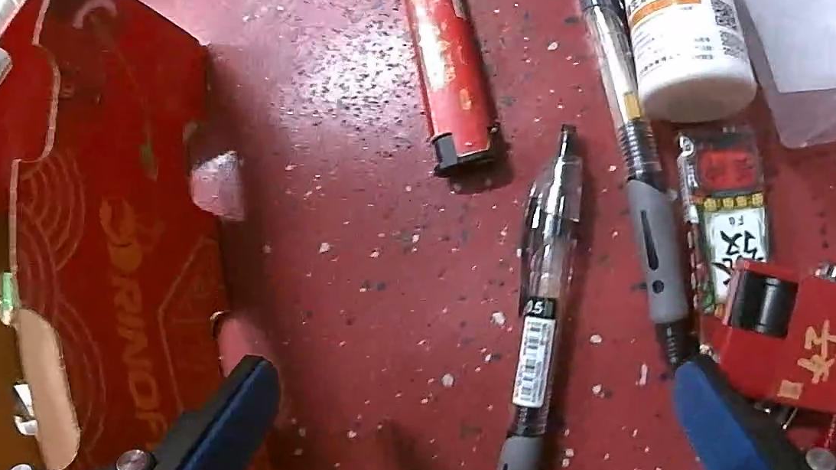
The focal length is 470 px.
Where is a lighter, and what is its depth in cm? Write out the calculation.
Position in the image: (451, 63)
Endpoints: (419, 72), (482, 60)
Span in pixels = √((482 − 419)² + (72 − 60)²) = 64 px
Real span ≈ 1.9 cm
Distance = focal length × real span ÷ span in pixels = 470 × 1.9 ÷ 64 = 14.0 cm
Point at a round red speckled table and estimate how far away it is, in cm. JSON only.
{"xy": [333, 24], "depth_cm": 15.8}
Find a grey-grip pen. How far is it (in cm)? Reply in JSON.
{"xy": [537, 338], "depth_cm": 11.9}
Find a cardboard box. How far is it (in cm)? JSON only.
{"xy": [105, 255], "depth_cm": 10.3}
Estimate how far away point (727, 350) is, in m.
0.095
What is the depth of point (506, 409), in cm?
12.8
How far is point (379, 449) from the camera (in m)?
0.134
